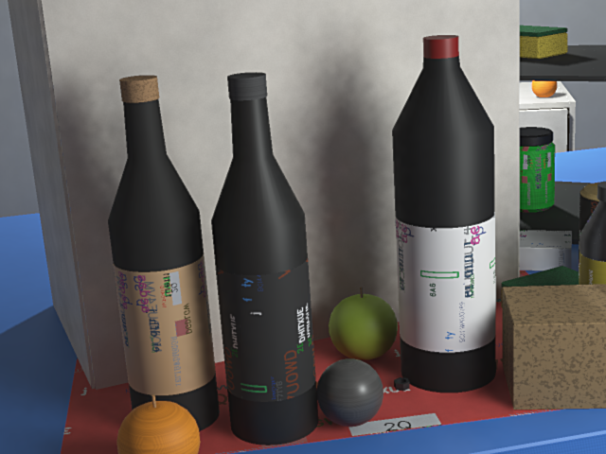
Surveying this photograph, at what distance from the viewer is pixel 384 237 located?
1.014 metres

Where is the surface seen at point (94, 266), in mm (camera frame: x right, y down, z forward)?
(-192, 36, 905)

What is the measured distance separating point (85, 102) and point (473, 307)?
385mm

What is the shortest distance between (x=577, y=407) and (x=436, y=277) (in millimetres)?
161

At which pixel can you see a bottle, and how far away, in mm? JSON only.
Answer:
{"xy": [160, 268], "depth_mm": 794}

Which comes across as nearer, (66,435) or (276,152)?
(66,435)

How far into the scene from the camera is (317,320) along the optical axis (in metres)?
1.008

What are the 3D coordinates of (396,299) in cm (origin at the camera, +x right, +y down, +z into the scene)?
(9.8, 7.6, 103.8)

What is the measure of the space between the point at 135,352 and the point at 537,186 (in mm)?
718

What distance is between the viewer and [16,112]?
13.027ft

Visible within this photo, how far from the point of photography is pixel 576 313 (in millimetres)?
837

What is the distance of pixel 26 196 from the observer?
407.7 cm

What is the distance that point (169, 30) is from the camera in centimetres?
87.6

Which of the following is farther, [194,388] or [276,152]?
[276,152]

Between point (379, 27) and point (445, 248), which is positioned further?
point (379, 27)

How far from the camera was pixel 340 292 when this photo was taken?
101.0cm

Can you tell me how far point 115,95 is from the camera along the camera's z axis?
87.3 cm

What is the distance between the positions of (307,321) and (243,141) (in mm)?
157
